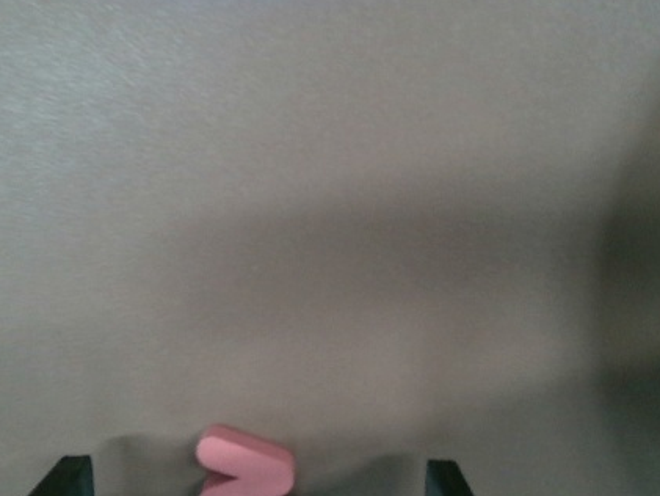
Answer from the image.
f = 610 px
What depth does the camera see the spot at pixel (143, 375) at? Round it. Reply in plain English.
The depth is 0.15 meters.
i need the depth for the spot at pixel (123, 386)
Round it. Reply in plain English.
Maybe 0.15 meters.
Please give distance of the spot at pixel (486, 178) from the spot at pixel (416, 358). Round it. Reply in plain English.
Around 0.05 meters.
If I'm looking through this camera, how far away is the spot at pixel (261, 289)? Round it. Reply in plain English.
The depth is 0.15 meters.
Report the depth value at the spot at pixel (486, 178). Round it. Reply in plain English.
About 0.15 meters from the camera.
